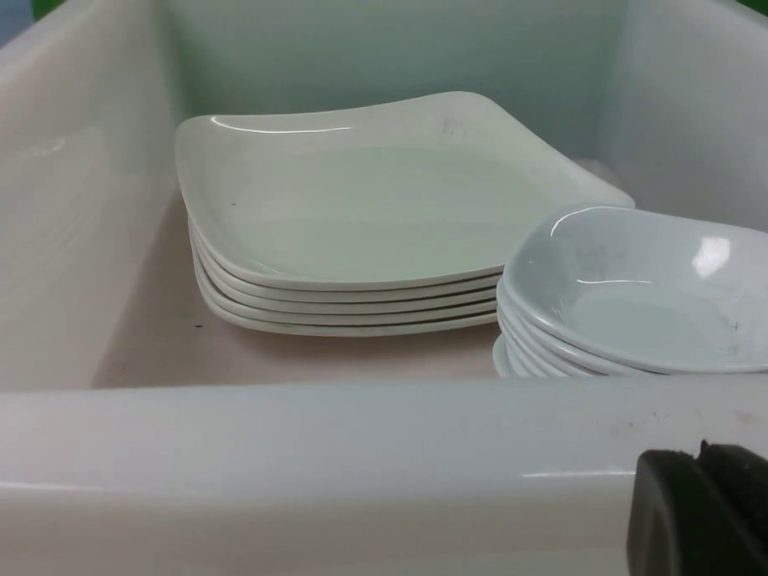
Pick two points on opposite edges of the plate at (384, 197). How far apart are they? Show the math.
Real size ≈ 23.9 cm
Edges: (189, 213), (593, 174)
Size in the image = √((593 − 189)² + (213 − 174)²) = 406 px
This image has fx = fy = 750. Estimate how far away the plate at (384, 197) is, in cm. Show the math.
Distance from the camera = focal length × real size / size in the image = 750 × 23.9 / 406 = 44.2 cm
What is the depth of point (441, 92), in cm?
57.1
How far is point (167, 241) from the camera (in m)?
0.492
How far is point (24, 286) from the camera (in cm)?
32.0
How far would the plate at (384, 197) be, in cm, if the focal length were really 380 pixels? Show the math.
Distance from the camera = focal length × real size / size in the image = 380 × 23.9 / 406 = 22.4 cm
